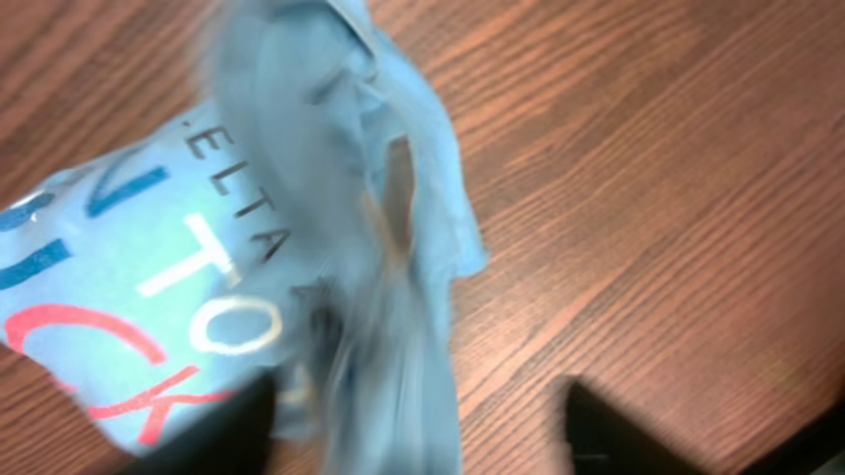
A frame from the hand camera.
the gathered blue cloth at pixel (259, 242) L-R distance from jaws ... left: 6.4 cm
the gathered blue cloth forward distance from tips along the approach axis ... 8.1 cm
